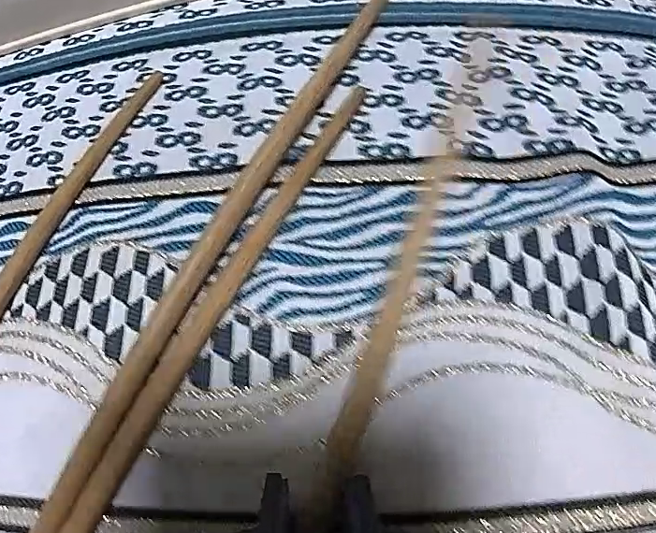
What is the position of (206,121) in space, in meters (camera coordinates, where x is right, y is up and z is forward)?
(-0.038, 0.047, 0.179)

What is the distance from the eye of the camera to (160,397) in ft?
0.44

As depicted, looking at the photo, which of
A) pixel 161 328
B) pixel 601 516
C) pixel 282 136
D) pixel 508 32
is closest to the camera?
pixel 601 516

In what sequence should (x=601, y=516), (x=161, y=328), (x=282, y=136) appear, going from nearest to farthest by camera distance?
(x=601, y=516) < (x=161, y=328) < (x=282, y=136)

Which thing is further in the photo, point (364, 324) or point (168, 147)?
point (168, 147)

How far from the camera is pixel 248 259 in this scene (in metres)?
0.15

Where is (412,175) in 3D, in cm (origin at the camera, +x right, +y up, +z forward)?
(2.4, 2.6, 16.3)

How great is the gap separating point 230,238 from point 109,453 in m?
0.07

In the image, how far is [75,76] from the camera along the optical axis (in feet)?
0.66

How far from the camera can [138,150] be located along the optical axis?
17.7 cm

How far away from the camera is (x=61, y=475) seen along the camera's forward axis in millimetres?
127

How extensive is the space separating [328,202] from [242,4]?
3.82 inches

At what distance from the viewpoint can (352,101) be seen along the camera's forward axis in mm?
175

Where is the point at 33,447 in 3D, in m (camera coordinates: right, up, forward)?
(-0.079, -0.046, 0.134)

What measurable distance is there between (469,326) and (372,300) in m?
0.03

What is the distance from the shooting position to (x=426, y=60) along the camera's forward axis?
0.18 meters

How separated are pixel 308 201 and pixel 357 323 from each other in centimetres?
3.9

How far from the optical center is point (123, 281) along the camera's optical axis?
15.5cm

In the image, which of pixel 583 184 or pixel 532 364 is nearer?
pixel 532 364

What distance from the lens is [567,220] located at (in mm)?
152

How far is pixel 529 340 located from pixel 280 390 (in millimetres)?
63

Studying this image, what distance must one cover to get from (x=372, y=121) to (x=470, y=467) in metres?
0.10

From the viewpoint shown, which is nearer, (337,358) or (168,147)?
(337,358)
